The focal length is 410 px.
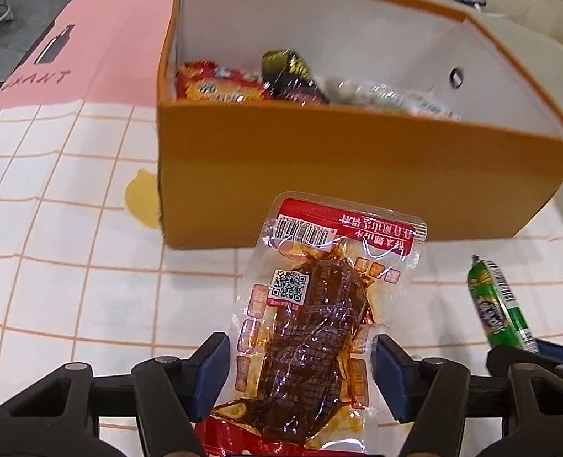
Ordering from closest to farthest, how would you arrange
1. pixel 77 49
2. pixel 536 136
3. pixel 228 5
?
pixel 536 136 < pixel 228 5 < pixel 77 49

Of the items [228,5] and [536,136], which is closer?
[536,136]

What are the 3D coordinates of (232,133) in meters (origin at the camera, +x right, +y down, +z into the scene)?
(-0.024, -0.045, 0.193)

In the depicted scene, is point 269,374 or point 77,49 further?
point 77,49

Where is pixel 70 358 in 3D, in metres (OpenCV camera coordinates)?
(-0.121, 0.073, 0.205)

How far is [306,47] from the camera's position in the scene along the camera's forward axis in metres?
0.381

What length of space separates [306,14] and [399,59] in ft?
0.387

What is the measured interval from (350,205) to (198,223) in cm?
10.1

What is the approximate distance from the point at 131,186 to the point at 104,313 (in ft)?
0.332

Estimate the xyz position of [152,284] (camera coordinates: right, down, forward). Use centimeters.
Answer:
(-8.0, 3.4, 24.5)

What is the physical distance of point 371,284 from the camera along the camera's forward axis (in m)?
0.163

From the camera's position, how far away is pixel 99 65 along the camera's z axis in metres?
0.375

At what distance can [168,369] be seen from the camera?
0.100m

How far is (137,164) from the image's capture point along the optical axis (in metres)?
0.302

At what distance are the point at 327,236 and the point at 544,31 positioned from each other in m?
1.135

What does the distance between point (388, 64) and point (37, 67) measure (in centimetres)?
38.0

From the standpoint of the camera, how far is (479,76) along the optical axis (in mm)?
362

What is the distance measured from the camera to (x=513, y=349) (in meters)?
0.171

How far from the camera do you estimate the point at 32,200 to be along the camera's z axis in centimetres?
26.2

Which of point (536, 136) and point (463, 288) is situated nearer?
point (536, 136)

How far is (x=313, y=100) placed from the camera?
32.9 cm

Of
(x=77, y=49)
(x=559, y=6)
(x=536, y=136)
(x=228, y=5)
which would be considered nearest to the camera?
(x=536, y=136)

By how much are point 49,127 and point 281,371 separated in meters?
0.297
